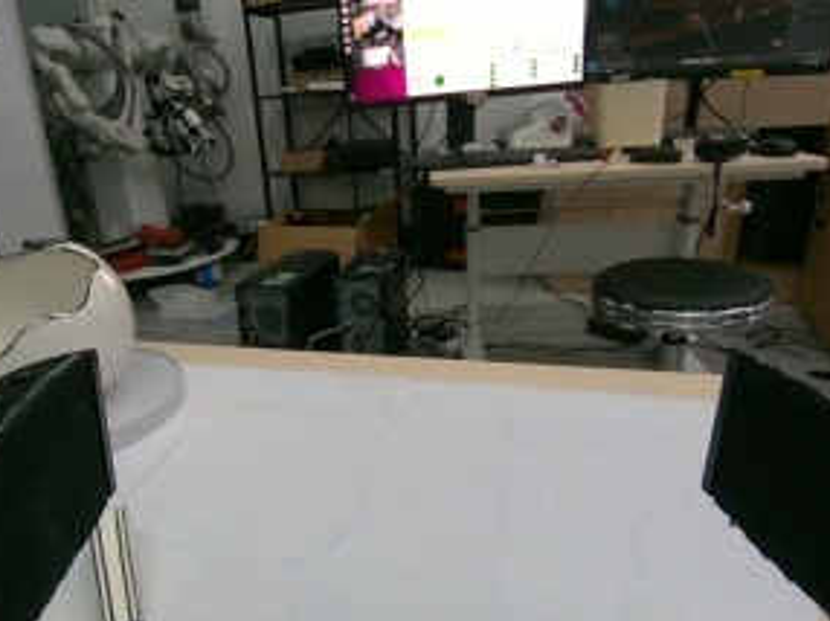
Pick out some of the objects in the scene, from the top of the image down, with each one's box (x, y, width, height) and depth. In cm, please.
- computer monitor: [337, 0, 252, 104]; 160.2 cm
- black metal shelf: [244, 0, 162, 218]; 323.0 cm
- cardboard box: [290, 67, 55, 23]; 308.0 cm
- cardboard box: [282, 148, 46, 23]; 302.6 cm
- white desk: [430, 154, 397, 206]; 127.1 cm
- cardboard box: [255, 192, 148, 78]; 257.2 cm
- white desk: [119, 238, 119, 43]; 284.3 cm
- black computer tower: [235, 250, 105, 101]; 173.8 cm
- black computer tower: [337, 252, 72, 102]; 182.9 cm
- round black stool: [592, 258, 183, 113]; 115.1 cm

